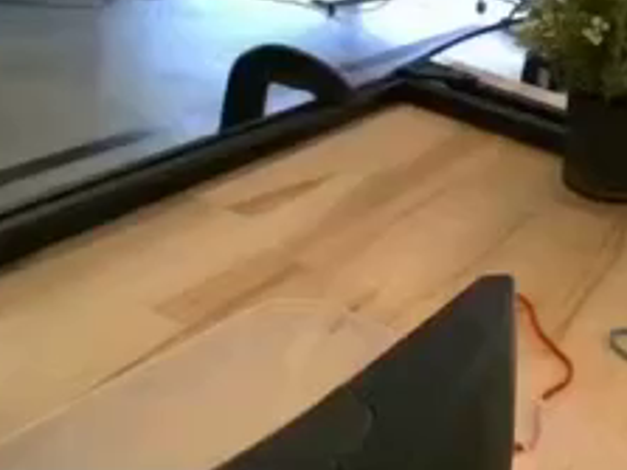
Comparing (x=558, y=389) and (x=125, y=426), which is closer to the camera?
(x=125, y=426)

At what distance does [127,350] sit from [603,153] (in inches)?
15.23

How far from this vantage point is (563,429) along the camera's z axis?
0.41 m

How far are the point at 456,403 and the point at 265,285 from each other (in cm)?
42.9

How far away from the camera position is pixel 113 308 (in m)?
0.46

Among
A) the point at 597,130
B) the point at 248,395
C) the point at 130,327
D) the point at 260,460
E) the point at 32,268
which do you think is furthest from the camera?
the point at 597,130

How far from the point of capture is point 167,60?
378.0cm

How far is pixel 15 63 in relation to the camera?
11.402 feet

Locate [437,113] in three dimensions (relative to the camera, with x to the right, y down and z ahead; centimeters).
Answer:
(11.2, -10.8, 81.6)

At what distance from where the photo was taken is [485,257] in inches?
22.26

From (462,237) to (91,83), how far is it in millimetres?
3000

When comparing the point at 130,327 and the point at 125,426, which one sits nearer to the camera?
the point at 125,426

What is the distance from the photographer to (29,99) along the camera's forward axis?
319.4 cm

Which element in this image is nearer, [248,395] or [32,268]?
[248,395]

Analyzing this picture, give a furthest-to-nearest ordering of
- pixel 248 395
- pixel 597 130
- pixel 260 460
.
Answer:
pixel 597 130 → pixel 248 395 → pixel 260 460

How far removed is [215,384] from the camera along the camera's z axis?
0.42 meters

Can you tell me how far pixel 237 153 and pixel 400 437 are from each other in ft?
1.89

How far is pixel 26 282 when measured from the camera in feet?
1.56

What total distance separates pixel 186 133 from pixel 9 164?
59.1 cm

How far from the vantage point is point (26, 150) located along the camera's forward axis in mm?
2825

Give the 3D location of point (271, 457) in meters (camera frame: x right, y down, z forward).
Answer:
(-0.002, 0.015, 0.067)

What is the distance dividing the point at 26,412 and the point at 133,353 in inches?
2.13

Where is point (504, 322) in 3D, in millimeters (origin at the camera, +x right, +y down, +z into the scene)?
(19, 9, 91)
